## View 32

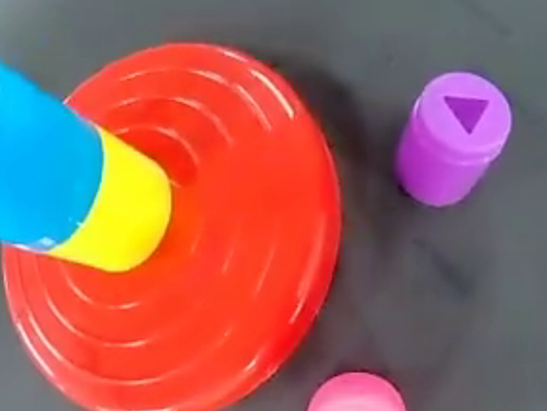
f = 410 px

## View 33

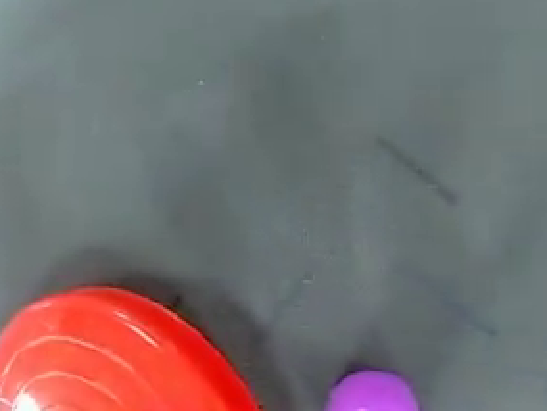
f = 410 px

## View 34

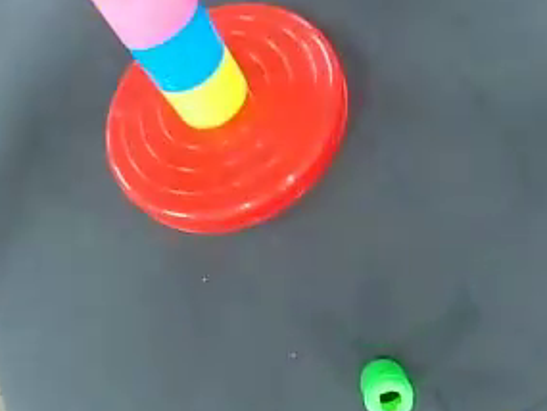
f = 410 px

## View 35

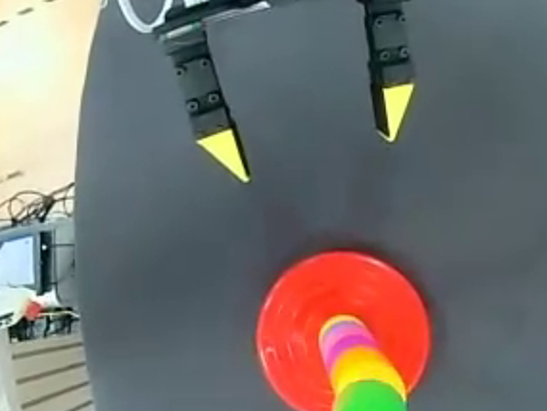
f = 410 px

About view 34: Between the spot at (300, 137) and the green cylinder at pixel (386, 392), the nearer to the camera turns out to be the green cylinder at pixel (386, 392).
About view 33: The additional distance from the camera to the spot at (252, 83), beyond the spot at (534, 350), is 0.052 meters.
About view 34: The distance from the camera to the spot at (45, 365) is 0.274 meters.
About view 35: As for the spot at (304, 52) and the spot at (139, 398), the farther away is the spot at (304, 52).
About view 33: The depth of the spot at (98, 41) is 0.214 meters.
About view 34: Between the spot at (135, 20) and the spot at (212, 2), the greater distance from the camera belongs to the spot at (212, 2).
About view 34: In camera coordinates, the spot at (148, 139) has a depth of 0.266 meters.
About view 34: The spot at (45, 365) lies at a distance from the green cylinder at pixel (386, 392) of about 0.266 meters.
